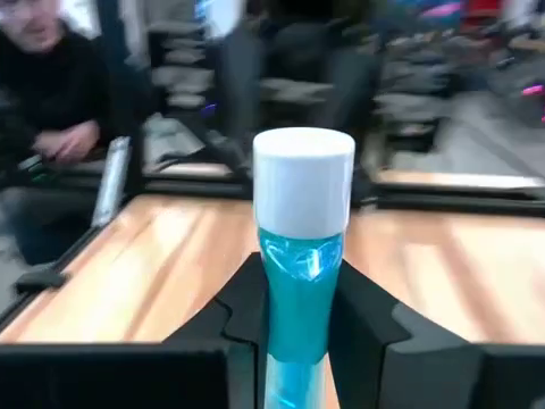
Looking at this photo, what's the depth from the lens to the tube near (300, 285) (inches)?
Around 3.3 in.
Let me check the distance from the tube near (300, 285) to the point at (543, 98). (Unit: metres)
Around 5.323 m.
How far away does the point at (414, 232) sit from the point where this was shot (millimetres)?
Around 569 mm.
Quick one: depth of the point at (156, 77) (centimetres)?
Around 22.4 cm.
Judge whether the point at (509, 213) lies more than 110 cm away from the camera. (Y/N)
N.
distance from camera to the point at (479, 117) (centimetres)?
Around 467.6 cm.
